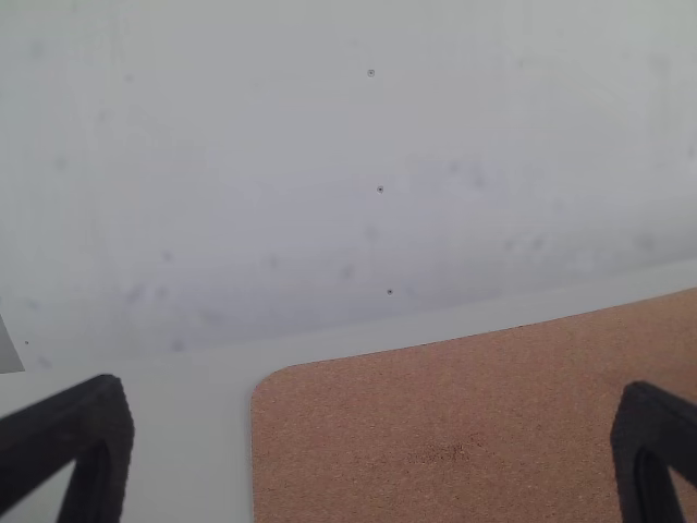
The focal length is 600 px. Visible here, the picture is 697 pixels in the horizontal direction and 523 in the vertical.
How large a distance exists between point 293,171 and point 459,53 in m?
0.25

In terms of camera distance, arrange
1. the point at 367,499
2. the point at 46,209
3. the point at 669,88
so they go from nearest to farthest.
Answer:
the point at 367,499 → the point at 46,209 → the point at 669,88

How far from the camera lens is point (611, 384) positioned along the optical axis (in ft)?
1.33

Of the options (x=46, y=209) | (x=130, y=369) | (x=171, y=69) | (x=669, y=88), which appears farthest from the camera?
(x=669, y=88)

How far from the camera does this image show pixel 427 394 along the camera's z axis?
421 mm

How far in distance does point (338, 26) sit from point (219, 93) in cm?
15.8

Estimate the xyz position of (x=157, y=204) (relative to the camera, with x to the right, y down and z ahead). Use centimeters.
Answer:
(-27.2, -8.4, 70.2)

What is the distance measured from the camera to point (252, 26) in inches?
24.47

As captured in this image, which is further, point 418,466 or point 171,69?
point 171,69

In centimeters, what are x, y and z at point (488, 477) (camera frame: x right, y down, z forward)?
(6.9, 12.7, 34.6)

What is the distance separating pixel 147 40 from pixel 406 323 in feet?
1.44

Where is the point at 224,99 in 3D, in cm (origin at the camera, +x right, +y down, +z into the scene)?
(-17.6, -20.1, 65.8)

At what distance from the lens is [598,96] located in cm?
73.3

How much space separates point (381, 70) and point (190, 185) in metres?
0.27

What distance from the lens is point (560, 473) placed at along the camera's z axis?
0.34 meters

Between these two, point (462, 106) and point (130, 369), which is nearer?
point (130, 369)

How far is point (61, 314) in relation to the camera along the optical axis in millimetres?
746

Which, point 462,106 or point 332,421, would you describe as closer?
point 332,421

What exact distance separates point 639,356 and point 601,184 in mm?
430

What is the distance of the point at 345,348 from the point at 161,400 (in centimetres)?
15.6

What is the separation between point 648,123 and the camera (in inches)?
30.11

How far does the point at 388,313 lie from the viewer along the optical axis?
0.83m

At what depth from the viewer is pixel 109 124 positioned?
2.106ft
